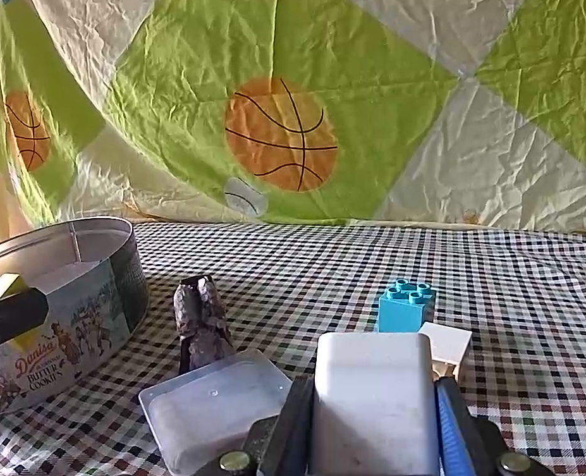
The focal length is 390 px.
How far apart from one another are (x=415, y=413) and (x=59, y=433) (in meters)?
0.215

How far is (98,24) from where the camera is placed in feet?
1.690

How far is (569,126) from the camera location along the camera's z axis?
0.403 metres

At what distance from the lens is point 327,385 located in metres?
0.107

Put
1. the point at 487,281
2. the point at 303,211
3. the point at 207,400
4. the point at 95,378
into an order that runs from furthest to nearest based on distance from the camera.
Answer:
the point at 303,211
the point at 487,281
the point at 95,378
the point at 207,400

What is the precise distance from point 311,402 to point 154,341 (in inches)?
8.65

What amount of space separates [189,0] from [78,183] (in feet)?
1.191

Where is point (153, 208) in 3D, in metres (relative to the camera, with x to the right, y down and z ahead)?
(-0.235, -0.053, 0.623)

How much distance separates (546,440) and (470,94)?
16.42 inches

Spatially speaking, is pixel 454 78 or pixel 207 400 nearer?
pixel 207 400

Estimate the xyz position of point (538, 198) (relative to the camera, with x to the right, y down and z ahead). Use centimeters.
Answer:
(32.3, -6.2, 44.5)

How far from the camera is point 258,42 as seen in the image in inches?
18.70

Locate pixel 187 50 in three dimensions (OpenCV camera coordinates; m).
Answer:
(-0.161, -0.268, 0.499)

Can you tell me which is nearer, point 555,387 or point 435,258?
point 555,387

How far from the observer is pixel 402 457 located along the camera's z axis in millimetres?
87

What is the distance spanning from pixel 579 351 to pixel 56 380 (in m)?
0.383

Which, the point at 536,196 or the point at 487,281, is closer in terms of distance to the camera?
the point at 487,281

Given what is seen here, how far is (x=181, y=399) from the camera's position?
0.607 ft

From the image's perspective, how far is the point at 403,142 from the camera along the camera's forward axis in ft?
1.574

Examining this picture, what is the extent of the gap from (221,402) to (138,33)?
554mm

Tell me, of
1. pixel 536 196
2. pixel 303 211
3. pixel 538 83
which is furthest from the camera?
pixel 303 211

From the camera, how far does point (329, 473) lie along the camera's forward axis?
0.089 meters

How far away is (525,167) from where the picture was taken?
44.1 centimetres
